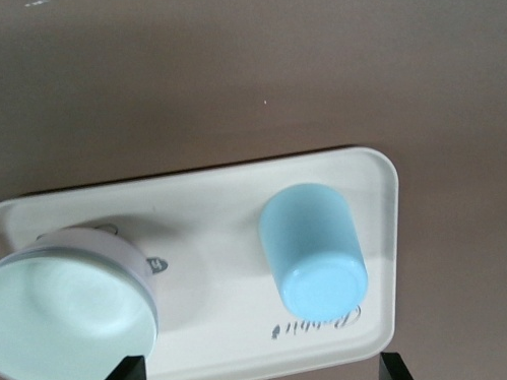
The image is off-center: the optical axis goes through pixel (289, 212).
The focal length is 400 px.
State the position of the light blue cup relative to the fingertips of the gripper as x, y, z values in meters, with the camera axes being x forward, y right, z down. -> [0.089, 0.022, -0.048]
